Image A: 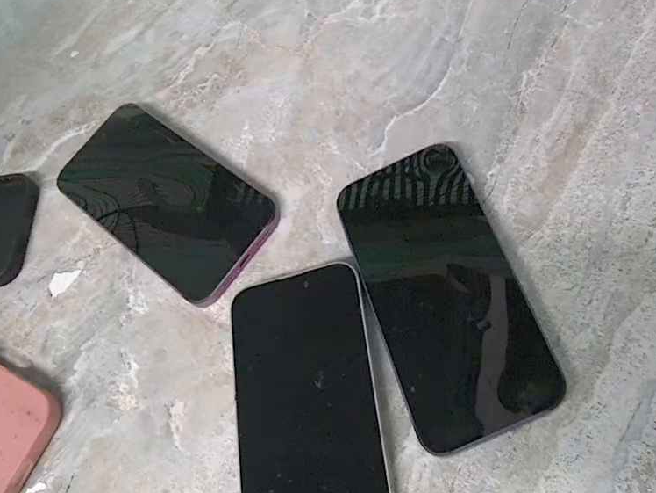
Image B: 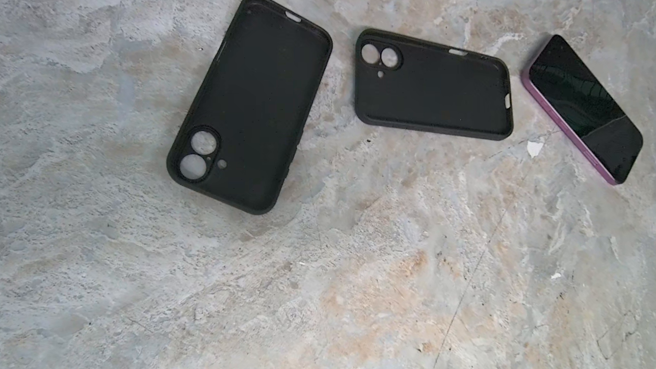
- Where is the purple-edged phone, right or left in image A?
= left
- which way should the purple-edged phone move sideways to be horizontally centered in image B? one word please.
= left
